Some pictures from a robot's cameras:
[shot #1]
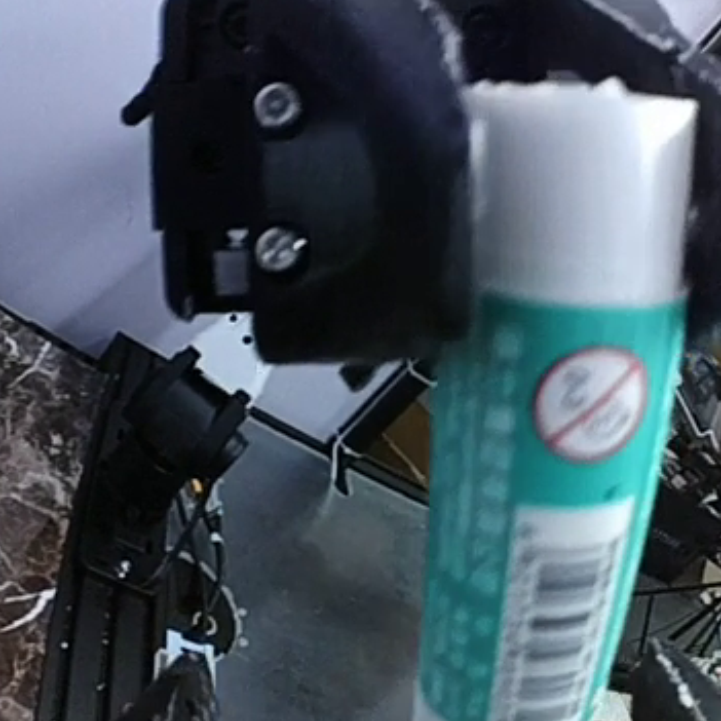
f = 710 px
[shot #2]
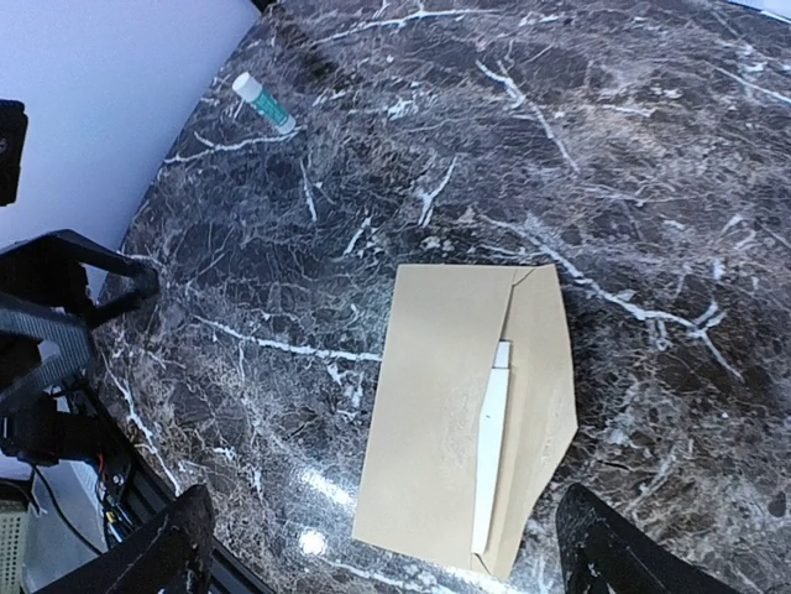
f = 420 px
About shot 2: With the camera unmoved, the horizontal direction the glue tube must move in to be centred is right.
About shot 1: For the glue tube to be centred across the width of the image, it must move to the left.
